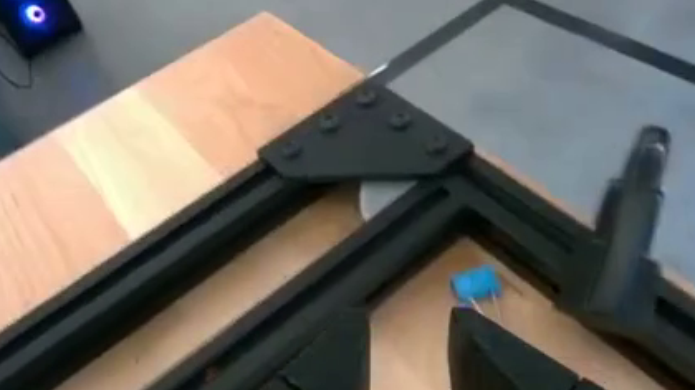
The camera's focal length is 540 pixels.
Please identify which of the surface at (330, 68) and the surface at (641, 157) is nearest the camera. Answer in a sentence.
Comparing the surface at (330, 68) and the surface at (641, 157), the smaller distance from the camera belongs to the surface at (641, 157).
For this photo, is the surface at (348, 142) or the surface at (255, 66) closer to the camera? Answer in a sentence.
Between the surface at (348, 142) and the surface at (255, 66), the one that comes first in depth is the surface at (348, 142).
Is the surface at (513, 0) more remote from the camera than the surface at (30, 369)? Yes or no?
Yes.
what depth is the surface at (404, 37) at
Roughly is fine. Answer in a sentence.
The distance between the lens and the surface at (404, 37) is 170 cm.
